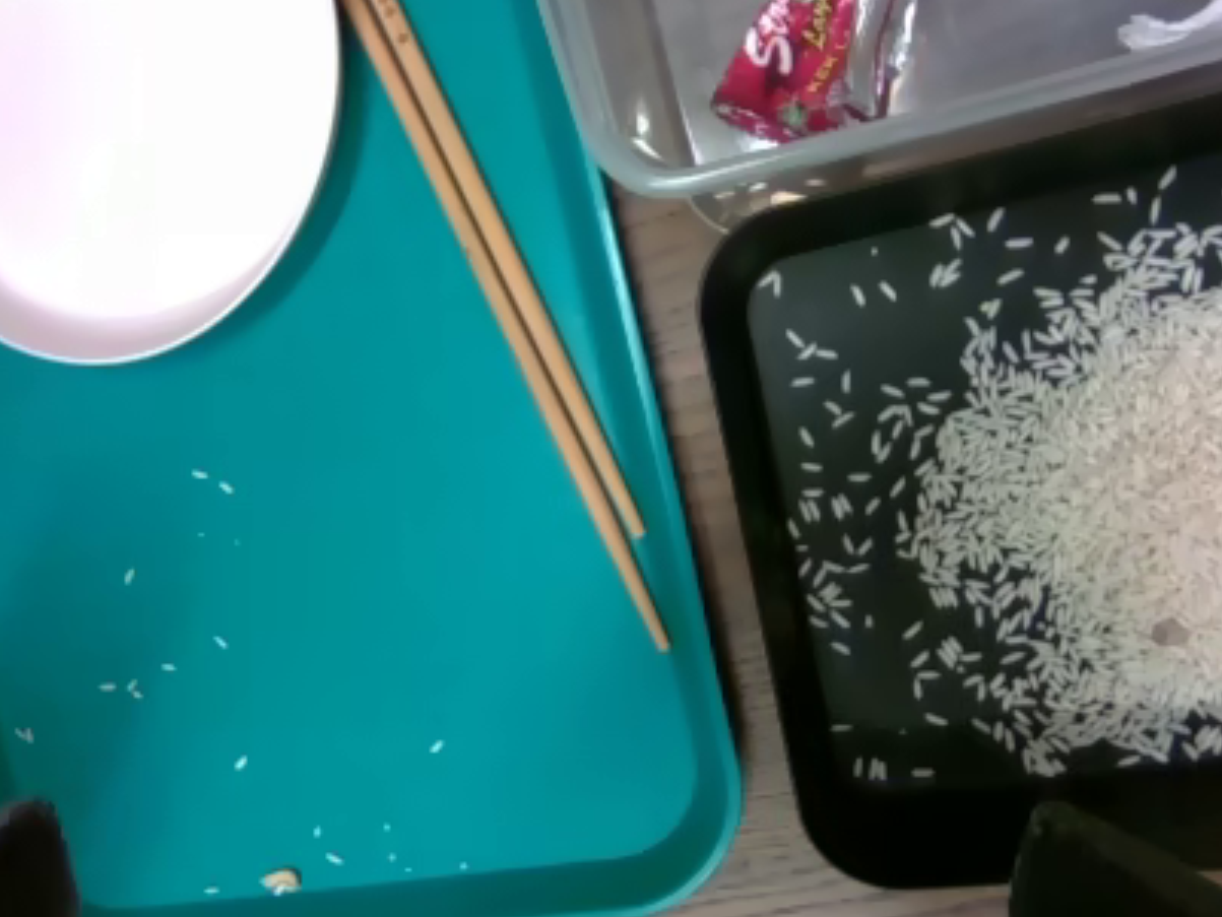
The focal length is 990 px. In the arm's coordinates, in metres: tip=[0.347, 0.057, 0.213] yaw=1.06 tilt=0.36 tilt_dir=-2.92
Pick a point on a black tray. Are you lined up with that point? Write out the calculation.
Black tray: at (772, 559)
Spot straight below the gripper: (710, 495)
Error right in the image ~ 0.019 m
Error up in the image ~ -0.019 m
Image right, in the arm's axes = (cos(yaw), sin(yaw)) = (cos(1.06), sin(1.06)) = (0.489, 0.872)
Image up, in the arm's axes = (-sin(yaw), cos(yaw)) = (-0.872, 0.489)
Move = error right * image right + error up * image up = 0.019 * (0.489, 0.872) + (-0.019) * (-0.872, 0.489) = (0.026, 0.007) m
Goal = tip + move = (0.347, 0.057) + (0.026, 0.007) = (0.373, 0.064) m
Distance to move = sqrt(0.026**2 + 0.007**2) = 0.027 m
Lined up (within 0.02 m)? 0.027 >= 0.02, so no
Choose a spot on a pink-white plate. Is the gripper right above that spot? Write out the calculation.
Pink-white plate: at (92, 132)
Spot straight below the gripper: (710, 495)
Error right in the image ~ -0.214 m
Error up in the image ~ 0.115 m
Image right, in the arm's axes = (cos(yaw), sin(yaw)) = (cos(1.06), sin(1.06)) = (0.489, 0.872)
Image up, in the arm's axes = (-sin(yaw), cos(yaw)) = (-0.872, 0.489)
Move = error right * image right + error up * image up = -0.214 * (0.489, 0.872) + 0.115 * (-0.872, 0.489) = (-0.205, -0.130) m
Goal = tip + move = (0.347, 0.057) + (-0.205, -0.130) = (0.142, -0.073) m
Distance to move = sqrt((-0.205)**2 + (-0.130)**2) = 0.243 m
Lined up (within 0.02 m)? 0.243 >= 0.02, so no
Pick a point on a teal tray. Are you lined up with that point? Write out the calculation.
Teal tray: at (455, 744)
Spot straight below the gripper: (710, 495)
Error right in the image ~ -0.083 m
Error up in the image ~ -0.090 m
Image right, in the arm's axes = (cos(yaw), sin(yaw)) = (cos(1.06), sin(1.06)) = (0.489, 0.872)
Image up, in the arm's axes = (-sin(yaw), cos(yaw)) = (-0.872, 0.489)
Move = error right * image right + error up * image up = -0.083 * (0.489, 0.872) + (-0.090) * (-0.872, 0.489) = (0.038, -0.116) m
Goal = tip + move = (0.347, 0.057) + (0.038, -0.116) = (0.385, -0.059) m
Distance to move = sqrt(0.038**2 + (-0.116)**2) = 0.122 m
Lined up (within 0.02 m)? 0.122 >= 0.02, so no
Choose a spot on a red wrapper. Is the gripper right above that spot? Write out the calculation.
Red wrapper: at (809, 38)
Spot straight below the gripper: (710, 495)
Error right in the image ~ 0.022 m
Error up in the image ~ 0.126 m
Image right, in the arm's axes = (cos(yaw), sin(yaw)) = (cos(1.06), sin(1.06)) = (0.489, 0.872)
Image up, in the arm's axes = (-sin(yaw), cos(yaw)) = (-0.872, 0.489)
Move = error right * image right + error up * image up = 0.022 * (0.489, 0.872) + 0.126 * (-0.872, 0.489) = (-0.099, 0.081) m
Goal = tip + move = (0.347, 0.057) + (-0.099, 0.081) = (0.248, 0.138) m
Distance to move = sqrt((-0.099)**2 + 0.081**2) = 0.128 m
Lined up (within 0.02 m)? 0.128 >= 0.02, so no
